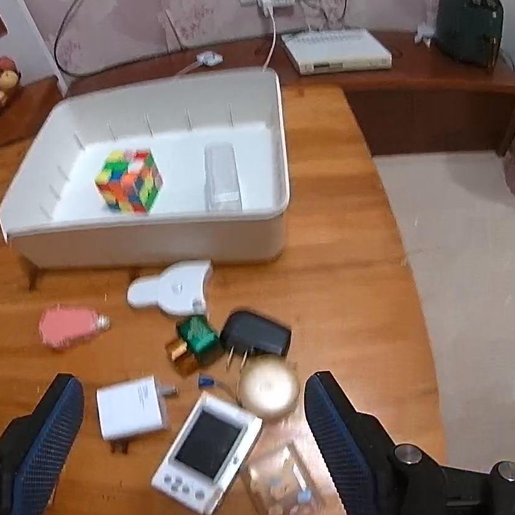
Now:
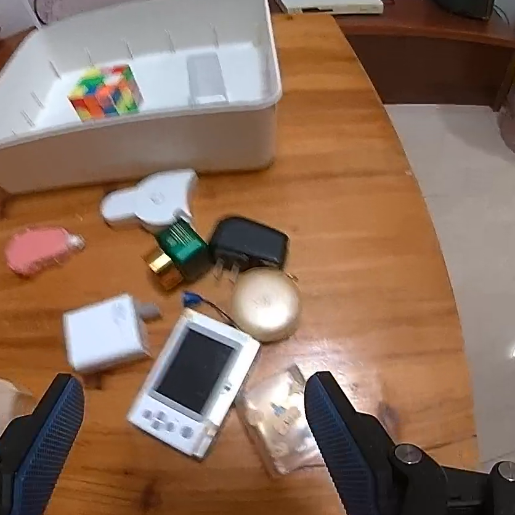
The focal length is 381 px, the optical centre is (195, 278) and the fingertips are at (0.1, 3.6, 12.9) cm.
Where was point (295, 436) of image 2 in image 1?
[289, 501]
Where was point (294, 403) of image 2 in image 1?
[289, 475]
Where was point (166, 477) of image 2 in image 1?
out of view
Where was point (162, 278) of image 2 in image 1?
[181, 362]
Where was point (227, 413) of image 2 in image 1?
[233, 479]
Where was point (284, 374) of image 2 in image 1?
[283, 449]
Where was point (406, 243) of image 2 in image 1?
[397, 330]
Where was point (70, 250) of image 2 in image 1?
[98, 329]
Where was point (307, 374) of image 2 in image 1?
[301, 447]
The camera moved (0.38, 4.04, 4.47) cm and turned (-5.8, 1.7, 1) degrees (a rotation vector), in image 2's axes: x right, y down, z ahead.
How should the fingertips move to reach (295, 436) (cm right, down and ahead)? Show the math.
Match in image 1: (289, 501)
Lens distortion: too large to triangulate
Estimated depth: about 20.8 cm
Right of the camera: about 5.9 cm
Down from the camera: about 9.4 cm
Offset = (right, down, depth) - fingertips = (5.9, 9.4, 20.8) - (0.1, 3.6, 12.9) = (5.8, 5.8, 7.9) cm
Between the fingers? no
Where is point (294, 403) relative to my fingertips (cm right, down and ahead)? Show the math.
Match in image 1: (289, 475)
Lens distortion: too large to triangulate
Estimated depth: about 21.6 cm
Right of the camera: about 5.9 cm
Down from the camera: about 7.5 cm
Offset = (right, down, depth) - fingertips = (5.9, 7.5, 21.6) - (0.1, 3.6, 12.9) = (5.8, 3.9, 8.7) cm
Between the fingers? no
